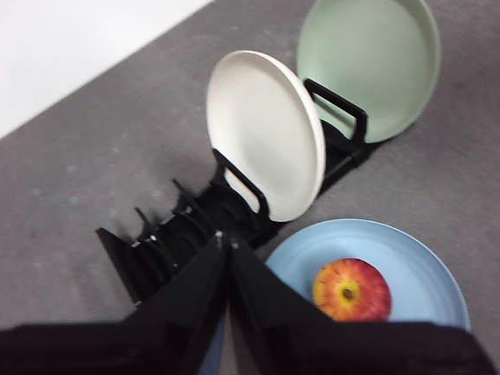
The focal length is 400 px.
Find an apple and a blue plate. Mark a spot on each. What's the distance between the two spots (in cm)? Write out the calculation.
Apple: at (349, 288), depth: about 36.3 cm
Blue plate: at (427, 294), depth: about 39.2 cm
Offset in the image plane: about 8.6 cm
Depth offset = 39.2 - 36.3 = 2.9 cm
Total distance = sqrt(offset in the image plane^2 + depth offset^2) = sqrt(8.6^2 + 2.9^2) = 9.1 cm
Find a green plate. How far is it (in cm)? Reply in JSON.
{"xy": [369, 45], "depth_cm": 48.8}
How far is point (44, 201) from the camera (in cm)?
63.6
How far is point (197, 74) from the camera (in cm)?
72.0
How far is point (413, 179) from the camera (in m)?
0.48
